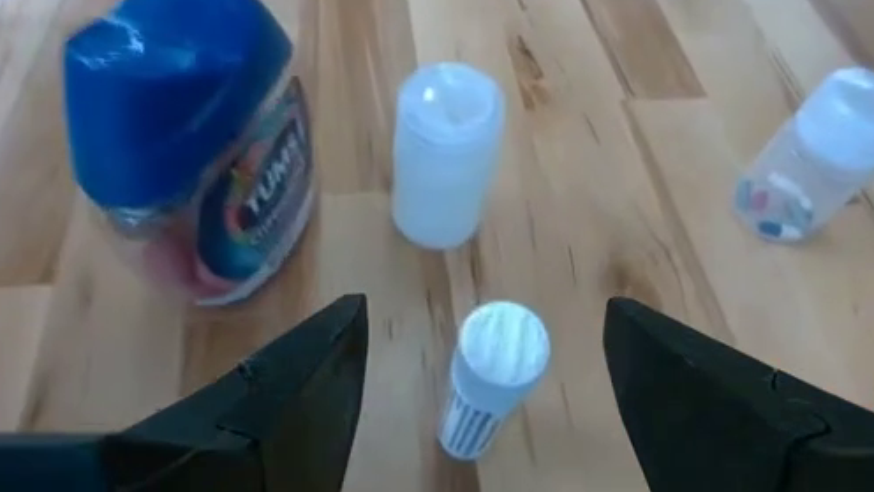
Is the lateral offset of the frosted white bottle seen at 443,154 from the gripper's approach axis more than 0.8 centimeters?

yes

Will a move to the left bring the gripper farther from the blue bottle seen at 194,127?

no

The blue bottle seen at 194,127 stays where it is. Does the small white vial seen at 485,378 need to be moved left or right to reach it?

left

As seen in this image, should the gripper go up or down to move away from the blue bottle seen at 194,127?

down

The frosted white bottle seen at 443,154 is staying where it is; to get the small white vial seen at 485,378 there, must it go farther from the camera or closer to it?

farther

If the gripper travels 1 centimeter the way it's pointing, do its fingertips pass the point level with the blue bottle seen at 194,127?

no

